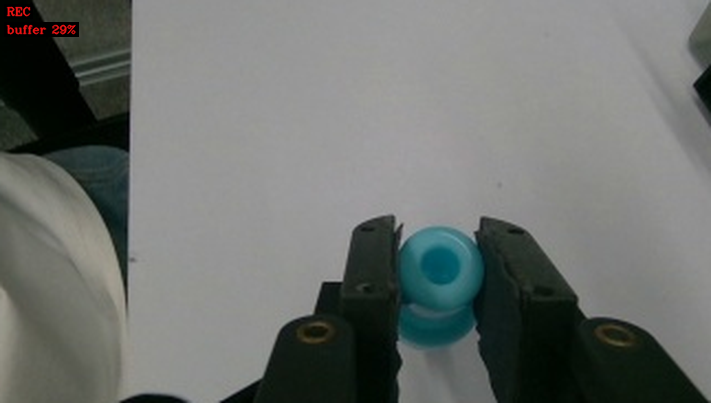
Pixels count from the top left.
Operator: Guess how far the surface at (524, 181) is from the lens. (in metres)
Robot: 0.161 m
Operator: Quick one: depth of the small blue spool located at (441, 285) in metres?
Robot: 0.091 m
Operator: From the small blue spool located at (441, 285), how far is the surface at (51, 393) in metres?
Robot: 0.213 m
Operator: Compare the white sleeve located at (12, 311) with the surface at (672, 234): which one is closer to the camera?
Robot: the surface at (672, 234)
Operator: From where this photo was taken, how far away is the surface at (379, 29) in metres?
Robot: 0.205 m
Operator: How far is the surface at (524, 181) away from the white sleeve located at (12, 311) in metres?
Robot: 0.223 m
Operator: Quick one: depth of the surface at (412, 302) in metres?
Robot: 0.092 m
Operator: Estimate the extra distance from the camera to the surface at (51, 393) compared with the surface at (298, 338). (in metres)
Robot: 0.153 m
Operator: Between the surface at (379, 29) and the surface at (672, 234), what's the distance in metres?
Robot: 0.136 m
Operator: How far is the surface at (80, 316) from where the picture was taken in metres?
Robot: 0.252 m
